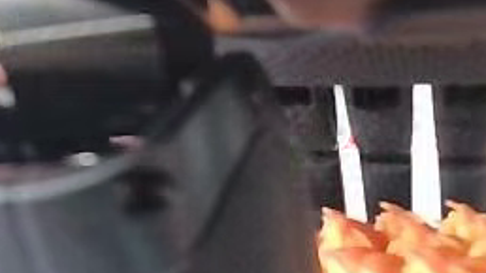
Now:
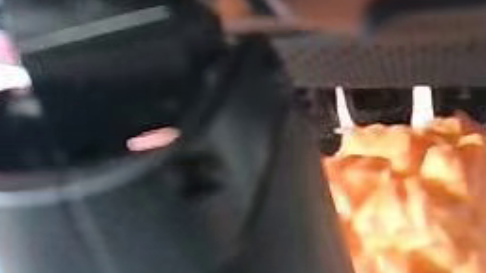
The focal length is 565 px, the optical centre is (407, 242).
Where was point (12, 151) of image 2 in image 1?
on the gripper
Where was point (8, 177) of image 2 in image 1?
on the gripper
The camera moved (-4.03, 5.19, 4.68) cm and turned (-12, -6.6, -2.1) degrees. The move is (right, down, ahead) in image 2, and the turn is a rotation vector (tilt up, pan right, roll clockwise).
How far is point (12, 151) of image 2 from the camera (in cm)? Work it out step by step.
Same point in image 1: it moves with the camera, so can't triangulate
Estimated depth ≈ 5.1 cm
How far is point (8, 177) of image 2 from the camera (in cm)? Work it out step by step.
Same point in image 1: it moves with the camera, so can't triangulate
Estimated depth ≈ 4.7 cm
